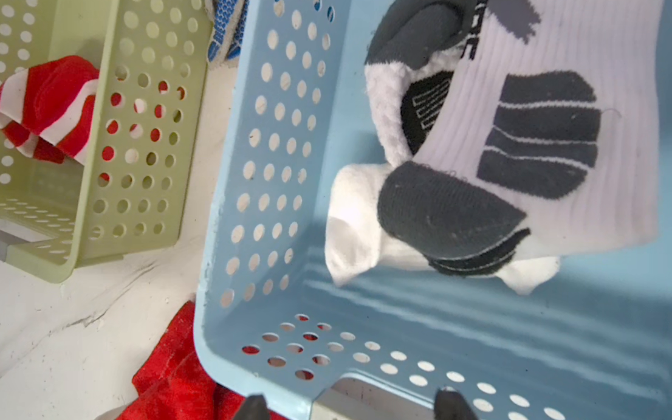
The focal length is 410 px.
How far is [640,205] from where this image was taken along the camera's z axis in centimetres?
13.5

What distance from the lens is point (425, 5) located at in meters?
0.205

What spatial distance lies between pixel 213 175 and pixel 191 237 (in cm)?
4.7

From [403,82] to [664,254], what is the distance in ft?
0.470

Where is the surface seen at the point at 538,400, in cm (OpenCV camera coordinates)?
(9.5, 8.3, 19.5)

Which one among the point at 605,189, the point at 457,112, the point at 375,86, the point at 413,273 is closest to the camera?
the point at 605,189

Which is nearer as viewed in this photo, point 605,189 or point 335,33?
point 605,189

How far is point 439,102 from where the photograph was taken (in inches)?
8.17

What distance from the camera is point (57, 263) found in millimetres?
242

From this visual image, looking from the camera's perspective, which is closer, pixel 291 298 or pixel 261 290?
pixel 261 290

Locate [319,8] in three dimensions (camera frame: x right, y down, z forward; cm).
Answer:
(-0.9, -10.3, 21.9)

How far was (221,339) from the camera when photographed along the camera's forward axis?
0.658 ft

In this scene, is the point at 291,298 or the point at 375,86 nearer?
the point at 375,86

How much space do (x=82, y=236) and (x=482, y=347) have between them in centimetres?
22.7

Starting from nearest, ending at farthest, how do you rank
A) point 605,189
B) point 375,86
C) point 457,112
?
point 605,189
point 457,112
point 375,86

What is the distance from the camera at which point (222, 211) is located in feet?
0.624

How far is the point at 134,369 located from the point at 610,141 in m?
0.346

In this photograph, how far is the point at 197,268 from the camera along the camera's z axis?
30.8 cm

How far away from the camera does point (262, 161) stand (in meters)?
0.206

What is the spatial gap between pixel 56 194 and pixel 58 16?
15.3 centimetres

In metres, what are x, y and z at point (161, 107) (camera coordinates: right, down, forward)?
(-0.115, -0.064, 0.272)

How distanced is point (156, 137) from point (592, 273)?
26.6cm

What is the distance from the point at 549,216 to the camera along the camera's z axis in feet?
0.478
